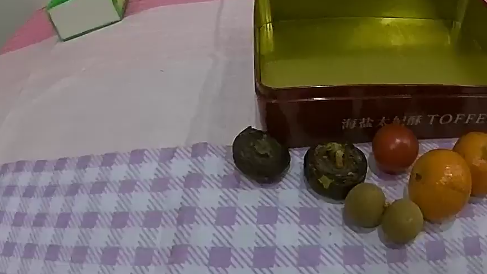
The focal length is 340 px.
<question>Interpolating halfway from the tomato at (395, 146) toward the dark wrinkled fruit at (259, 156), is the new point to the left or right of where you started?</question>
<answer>left</answer>
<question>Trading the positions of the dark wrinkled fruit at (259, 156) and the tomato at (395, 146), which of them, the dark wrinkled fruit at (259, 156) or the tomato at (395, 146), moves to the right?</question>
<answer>the dark wrinkled fruit</answer>
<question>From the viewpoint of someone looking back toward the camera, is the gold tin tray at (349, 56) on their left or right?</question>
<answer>left</answer>
